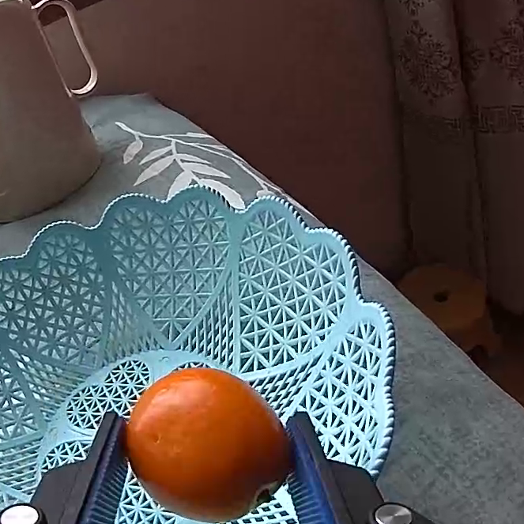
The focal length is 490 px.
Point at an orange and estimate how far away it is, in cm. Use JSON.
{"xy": [209, 448], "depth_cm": 10.3}
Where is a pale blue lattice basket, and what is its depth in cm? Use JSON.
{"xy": [69, 326], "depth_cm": 25.0}
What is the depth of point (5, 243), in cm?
36.5
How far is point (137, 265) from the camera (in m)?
0.248
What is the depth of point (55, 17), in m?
0.543
